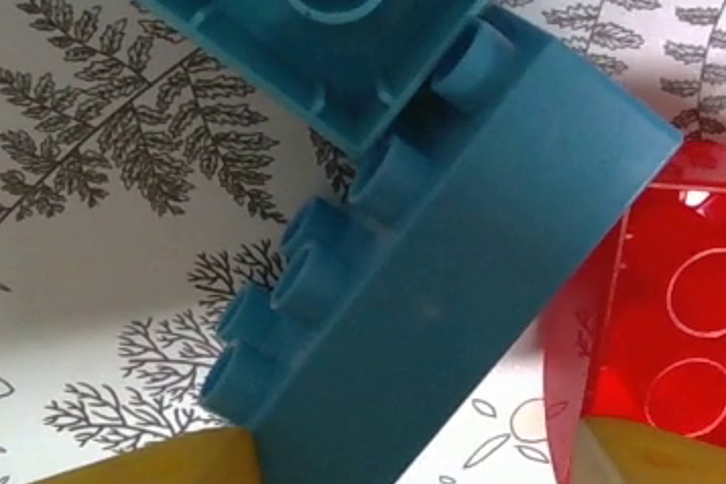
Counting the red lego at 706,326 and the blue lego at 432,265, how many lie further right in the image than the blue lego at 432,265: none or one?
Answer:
one
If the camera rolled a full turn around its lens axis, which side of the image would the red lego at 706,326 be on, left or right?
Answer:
right
